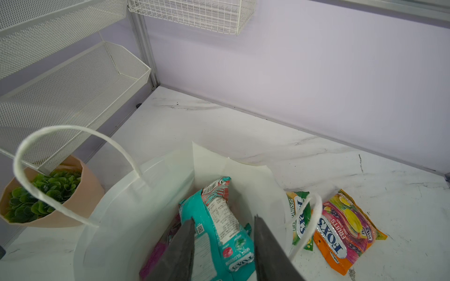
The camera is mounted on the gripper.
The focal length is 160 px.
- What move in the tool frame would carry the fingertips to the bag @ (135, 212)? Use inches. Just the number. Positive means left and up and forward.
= [5.0, -4.1, 3.7]
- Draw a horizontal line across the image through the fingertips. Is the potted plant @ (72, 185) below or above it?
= above
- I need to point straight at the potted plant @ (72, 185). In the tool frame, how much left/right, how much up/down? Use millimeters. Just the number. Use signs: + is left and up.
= [323, -150]
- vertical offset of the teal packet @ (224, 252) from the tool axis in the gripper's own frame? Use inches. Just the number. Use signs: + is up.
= -6.2
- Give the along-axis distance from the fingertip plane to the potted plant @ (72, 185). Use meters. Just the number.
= 0.192
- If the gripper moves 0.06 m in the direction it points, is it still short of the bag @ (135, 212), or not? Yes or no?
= yes
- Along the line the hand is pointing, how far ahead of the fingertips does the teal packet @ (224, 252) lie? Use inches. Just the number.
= 2.9
